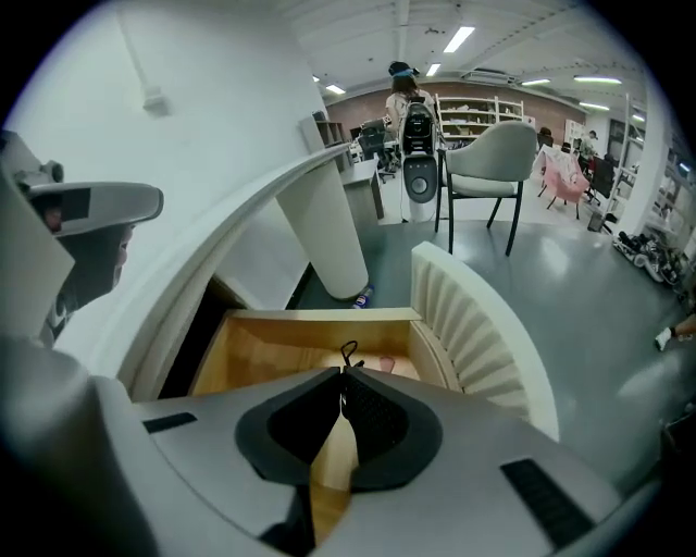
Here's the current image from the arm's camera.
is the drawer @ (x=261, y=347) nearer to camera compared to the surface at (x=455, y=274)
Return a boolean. False
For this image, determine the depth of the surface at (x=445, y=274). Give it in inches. 3.6 in.
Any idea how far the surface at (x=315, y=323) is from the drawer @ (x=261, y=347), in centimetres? 16.4 cm.
